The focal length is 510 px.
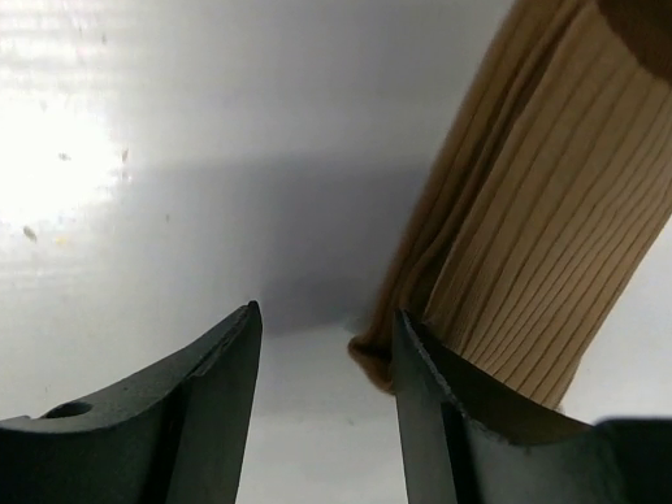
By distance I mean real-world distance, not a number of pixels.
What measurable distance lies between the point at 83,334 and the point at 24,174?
5.1 cm

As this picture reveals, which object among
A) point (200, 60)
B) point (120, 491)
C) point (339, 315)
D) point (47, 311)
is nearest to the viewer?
point (120, 491)

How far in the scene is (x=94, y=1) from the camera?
117 millimetres

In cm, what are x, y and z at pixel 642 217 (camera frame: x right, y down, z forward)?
(10.2, -1.1, 16.5)

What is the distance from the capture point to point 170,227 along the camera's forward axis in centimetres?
14.5

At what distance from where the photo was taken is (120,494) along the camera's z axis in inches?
2.38

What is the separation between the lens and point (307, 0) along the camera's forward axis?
12.6 cm

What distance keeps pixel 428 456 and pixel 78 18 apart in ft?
0.395

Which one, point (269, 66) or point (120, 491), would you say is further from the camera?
point (269, 66)

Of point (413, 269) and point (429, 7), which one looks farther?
point (413, 269)

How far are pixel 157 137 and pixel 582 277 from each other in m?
0.141

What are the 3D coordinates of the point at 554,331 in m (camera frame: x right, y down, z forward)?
(0.078, 0.028, 0.178)

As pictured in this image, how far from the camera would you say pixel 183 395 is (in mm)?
84

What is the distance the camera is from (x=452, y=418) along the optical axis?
7.2cm

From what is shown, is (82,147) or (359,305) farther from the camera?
(359,305)

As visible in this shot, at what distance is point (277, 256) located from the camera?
0.513 ft

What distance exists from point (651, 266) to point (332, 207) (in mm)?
132

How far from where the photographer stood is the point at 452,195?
0.504 ft

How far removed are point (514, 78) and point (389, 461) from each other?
0.509 feet

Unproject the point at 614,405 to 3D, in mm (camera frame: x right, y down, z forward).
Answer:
(127, 70, 227)

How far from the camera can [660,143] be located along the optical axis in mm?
153

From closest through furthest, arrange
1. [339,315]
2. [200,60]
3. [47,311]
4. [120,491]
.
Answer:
[120,491]
[200,60]
[47,311]
[339,315]

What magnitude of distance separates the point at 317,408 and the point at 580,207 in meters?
0.114
